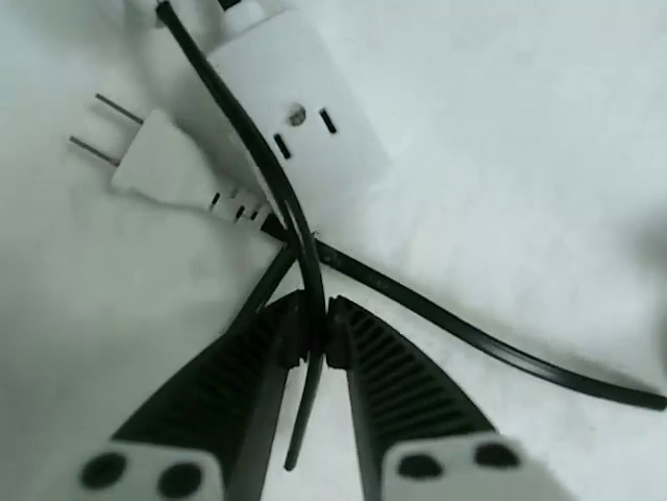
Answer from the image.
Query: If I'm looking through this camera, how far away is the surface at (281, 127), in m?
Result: About 0.12 m
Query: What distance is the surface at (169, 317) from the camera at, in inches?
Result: About 5 in
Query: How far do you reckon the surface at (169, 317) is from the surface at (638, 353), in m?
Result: About 0.14 m
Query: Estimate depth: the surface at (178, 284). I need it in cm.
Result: About 13 cm
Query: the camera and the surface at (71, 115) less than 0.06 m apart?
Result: No
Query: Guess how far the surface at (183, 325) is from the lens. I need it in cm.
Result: About 13 cm
